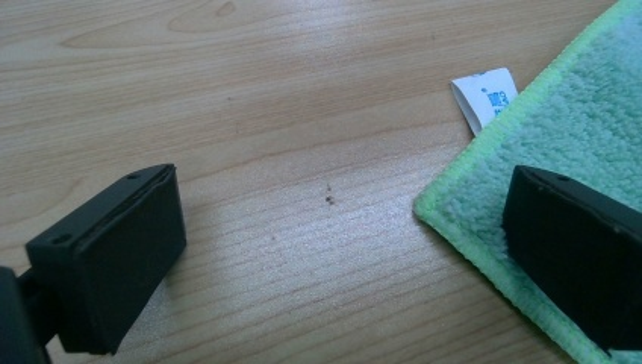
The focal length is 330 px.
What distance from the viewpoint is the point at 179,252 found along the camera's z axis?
91 millimetres

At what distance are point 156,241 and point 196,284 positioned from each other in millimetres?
24

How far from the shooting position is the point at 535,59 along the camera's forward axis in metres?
0.125

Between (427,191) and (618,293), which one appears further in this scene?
(427,191)

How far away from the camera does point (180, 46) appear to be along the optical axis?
0.410ft

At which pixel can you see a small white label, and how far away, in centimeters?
[483, 94], 11.6 centimeters

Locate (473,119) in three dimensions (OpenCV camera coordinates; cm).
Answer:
(5.2, -2.2, 11.3)

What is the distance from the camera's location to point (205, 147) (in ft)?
0.354

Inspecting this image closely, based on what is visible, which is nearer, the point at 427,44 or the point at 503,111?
the point at 503,111

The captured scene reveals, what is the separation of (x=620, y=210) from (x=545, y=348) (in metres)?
0.045

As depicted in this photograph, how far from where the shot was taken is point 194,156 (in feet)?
0.350

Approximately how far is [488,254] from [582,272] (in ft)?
0.072

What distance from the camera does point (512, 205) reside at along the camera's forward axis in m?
0.082

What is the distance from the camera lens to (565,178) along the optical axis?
0.251ft

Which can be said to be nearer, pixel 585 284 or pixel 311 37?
pixel 585 284

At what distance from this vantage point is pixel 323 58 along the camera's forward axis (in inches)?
4.86

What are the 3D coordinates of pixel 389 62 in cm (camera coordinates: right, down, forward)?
(2.6, -4.5, 12.3)
